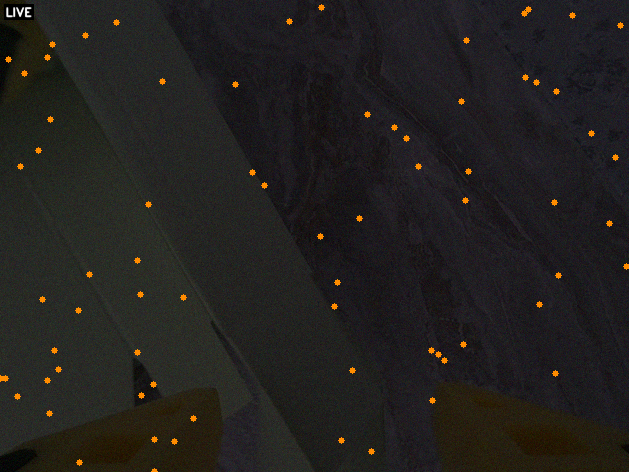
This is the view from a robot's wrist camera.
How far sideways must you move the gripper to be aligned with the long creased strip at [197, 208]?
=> 0.034 m to the left, approximately.
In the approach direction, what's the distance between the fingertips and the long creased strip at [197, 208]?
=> Looks like 0.032 m.
